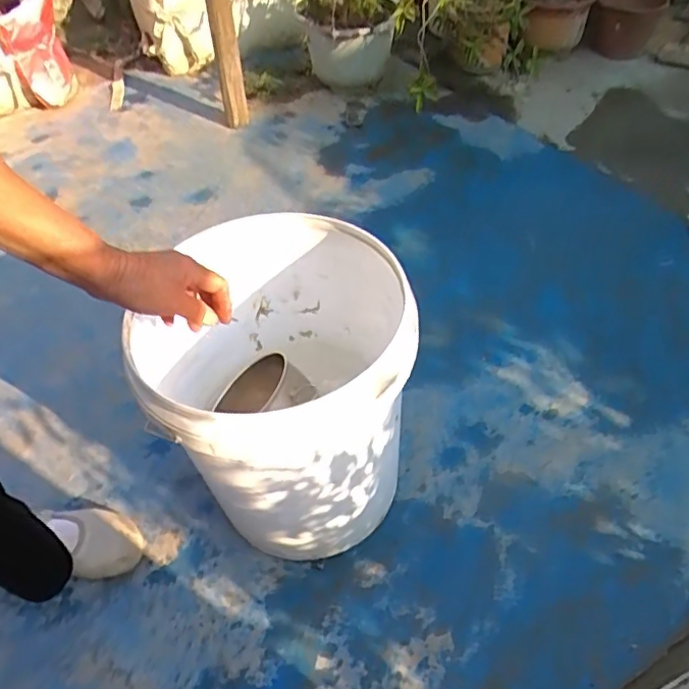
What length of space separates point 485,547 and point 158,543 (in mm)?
462

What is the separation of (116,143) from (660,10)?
1555mm

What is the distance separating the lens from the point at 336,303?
2.610 feet

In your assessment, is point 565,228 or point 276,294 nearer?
point 276,294

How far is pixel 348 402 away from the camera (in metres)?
0.56

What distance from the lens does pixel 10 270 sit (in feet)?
3.80

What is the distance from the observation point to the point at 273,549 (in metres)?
0.81

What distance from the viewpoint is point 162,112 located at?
157.5 centimetres

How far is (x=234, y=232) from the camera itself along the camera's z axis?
0.73m

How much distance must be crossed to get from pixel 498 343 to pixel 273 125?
880 mm

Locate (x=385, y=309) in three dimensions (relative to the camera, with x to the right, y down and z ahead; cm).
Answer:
(5.2, -4.4, 74.1)

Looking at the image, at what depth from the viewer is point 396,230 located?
1280 millimetres

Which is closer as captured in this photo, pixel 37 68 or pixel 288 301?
pixel 288 301

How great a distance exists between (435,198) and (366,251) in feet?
2.39

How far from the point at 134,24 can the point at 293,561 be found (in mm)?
1630

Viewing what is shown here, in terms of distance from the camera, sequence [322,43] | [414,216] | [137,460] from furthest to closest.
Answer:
[322,43]
[414,216]
[137,460]

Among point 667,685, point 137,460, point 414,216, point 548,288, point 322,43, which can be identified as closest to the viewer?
point 667,685

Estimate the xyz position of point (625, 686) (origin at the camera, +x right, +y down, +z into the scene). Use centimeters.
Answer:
(33.4, 40.6, 70.4)

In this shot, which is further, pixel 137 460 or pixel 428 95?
pixel 428 95

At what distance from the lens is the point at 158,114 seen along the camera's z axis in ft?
5.12

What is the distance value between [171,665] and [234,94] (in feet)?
4.14

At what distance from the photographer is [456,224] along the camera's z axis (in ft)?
4.32

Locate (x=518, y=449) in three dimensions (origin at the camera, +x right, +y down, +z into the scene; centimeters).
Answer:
(27.0, 16.4, 92.0)
